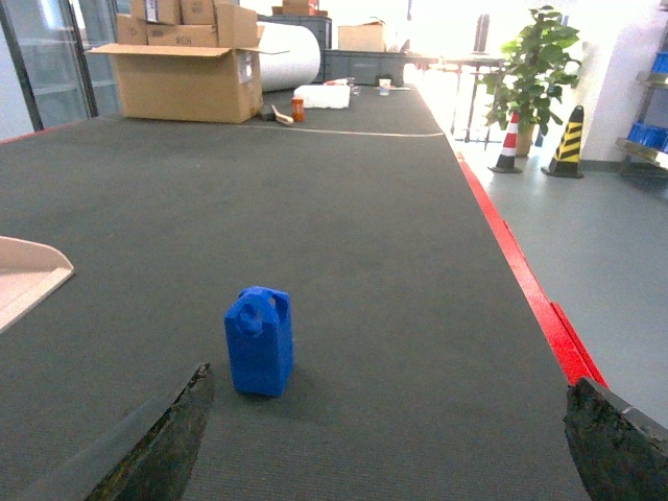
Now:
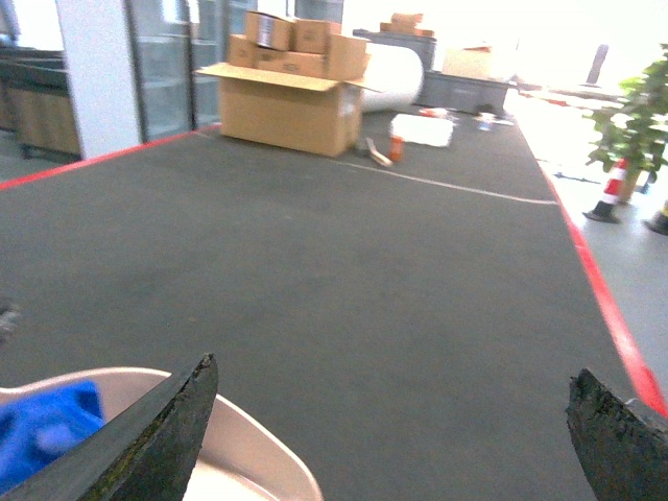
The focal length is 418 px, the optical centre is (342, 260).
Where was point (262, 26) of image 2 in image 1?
[148, 2]
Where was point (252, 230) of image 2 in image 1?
[162, 177]
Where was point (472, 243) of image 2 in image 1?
[367, 166]
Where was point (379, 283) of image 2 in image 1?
[284, 197]
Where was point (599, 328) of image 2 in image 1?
[471, 204]
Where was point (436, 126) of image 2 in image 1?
[336, 91]
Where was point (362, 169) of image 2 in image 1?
[267, 129]
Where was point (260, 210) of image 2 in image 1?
[169, 163]
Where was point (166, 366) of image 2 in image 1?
[89, 266]
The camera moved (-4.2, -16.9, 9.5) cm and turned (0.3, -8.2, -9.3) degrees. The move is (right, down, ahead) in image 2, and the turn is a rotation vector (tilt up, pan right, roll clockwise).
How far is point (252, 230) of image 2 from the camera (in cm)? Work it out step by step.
Same point in image 1: (162, 177)
Lens distortion: small
Corrected for the turn = (162, 177) rotated by (-0.3, 8.2, 9.3) degrees = (244, 161)
Parallax in y = 161 - 230 = -69 px
Pixels from centre = 161 - 260 = -99 px
Depth = (focal length * move down - pixels from centre * move ahead) / parallax = (418 * (-16.9) - (-99) * 9.5) / (-69) = (-7064.2 - (-940.5)) / (-69) = -6123.7 / (-69) = 88.7 cm
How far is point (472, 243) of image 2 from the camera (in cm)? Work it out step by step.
Same point in image 1: (367, 166)
Lens distortion: small
Corrected for the turn = (367, 166) rotated by (-0.3, 8.2, 9.3) degrees = (443, 177)
Parallax in y = 177 - 243 = -66 px
Pixels from centre = 177 - 260 = -83 px
Depth = (focal length * move down - pixels from centre * move ahead) / parallax = (418 * (-16.9) - (-83) * 9.5) / (-66) = (-7064.2 - (-788.5)) / (-66) = -6275.7 / (-66) = 95.1 cm
